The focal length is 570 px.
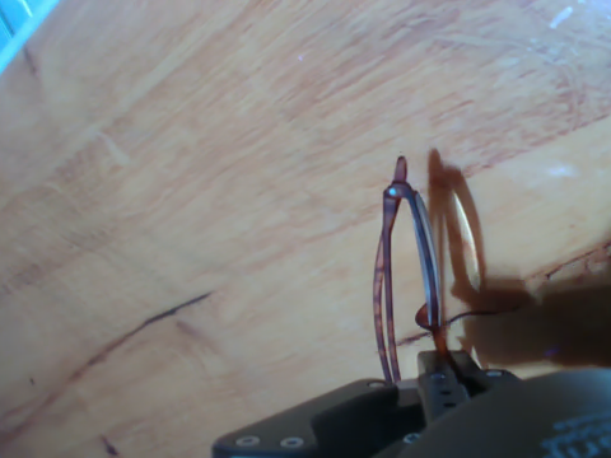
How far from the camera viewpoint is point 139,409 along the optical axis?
40.1 cm

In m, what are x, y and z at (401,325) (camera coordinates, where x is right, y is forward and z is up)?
(0.043, 0.258, -0.044)

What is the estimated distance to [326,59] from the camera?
0.765 feet

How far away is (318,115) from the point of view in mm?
244

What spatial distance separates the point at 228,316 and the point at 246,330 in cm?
1.3

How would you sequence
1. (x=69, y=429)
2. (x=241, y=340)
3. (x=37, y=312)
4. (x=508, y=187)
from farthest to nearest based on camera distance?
1. (x=69, y=429)
2. (x=37, y=312)
3. (x=241, y=340)
4. (x=508, y=187)

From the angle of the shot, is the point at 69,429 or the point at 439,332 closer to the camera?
the point at 439,332

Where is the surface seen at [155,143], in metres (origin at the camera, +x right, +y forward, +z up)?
(-0.076, 0.303, 0.044)

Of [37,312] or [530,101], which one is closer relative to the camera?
[530,101]

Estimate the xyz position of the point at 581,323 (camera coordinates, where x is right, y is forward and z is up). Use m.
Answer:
(0.105, 0.212, -0.036)

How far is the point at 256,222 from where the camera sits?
284mm

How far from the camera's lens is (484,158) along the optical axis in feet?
0.693

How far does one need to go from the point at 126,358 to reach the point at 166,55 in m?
0.206

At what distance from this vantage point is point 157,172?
31.0 centimetres

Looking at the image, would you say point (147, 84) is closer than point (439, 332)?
No

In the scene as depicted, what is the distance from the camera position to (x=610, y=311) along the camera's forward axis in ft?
0.671

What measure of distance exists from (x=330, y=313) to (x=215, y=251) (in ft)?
0.235

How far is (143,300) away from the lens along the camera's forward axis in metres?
0.356

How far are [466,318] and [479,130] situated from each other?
0.080m

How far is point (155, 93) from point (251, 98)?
0.059 m

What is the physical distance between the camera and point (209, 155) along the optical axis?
28.6 centimetres

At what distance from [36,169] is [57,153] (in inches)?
1.08

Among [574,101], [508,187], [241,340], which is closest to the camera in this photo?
[574,101]
